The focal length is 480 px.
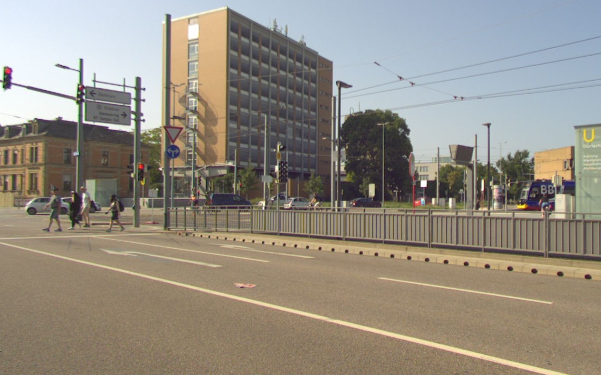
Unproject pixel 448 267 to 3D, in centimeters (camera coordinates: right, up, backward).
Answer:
(330, -173, -1049)

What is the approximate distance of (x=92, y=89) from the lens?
72.7 feet

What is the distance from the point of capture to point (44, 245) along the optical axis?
1426cm

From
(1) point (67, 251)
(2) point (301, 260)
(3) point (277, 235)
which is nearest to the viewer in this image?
(2) point (301, 260)

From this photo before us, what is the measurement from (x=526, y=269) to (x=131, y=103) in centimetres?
1918

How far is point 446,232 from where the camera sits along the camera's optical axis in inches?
453

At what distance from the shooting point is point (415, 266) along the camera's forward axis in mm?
10747

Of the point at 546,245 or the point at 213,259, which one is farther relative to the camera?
the point at 213,259

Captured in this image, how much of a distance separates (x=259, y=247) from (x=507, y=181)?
112 ft

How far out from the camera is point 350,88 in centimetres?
1456

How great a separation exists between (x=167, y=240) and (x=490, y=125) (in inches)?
575

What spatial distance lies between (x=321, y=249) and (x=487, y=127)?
39.2ft

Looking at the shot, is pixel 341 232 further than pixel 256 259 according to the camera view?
Yes

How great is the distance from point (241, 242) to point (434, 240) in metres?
6.96

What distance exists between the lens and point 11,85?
20.1 m

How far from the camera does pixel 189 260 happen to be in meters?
11.2

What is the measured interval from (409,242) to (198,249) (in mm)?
5801

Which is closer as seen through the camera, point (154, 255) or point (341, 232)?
point (154, 255)

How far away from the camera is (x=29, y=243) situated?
14.7 m

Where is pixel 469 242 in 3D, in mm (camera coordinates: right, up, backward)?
(4013, -1263, -11098)

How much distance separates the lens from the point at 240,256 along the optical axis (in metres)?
12.1

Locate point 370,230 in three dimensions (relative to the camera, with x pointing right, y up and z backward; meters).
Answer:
(1.96, -1.16, -13.18)

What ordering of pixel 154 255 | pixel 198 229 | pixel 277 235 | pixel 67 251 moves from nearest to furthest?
pixel 154 255
pixel 67 251
pixel 277 235
pixel 198 229
